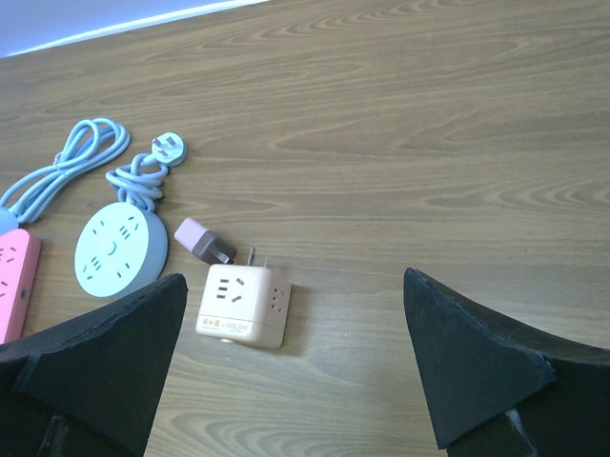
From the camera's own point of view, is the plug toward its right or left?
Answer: left
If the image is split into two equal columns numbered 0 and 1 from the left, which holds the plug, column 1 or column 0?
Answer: column 0
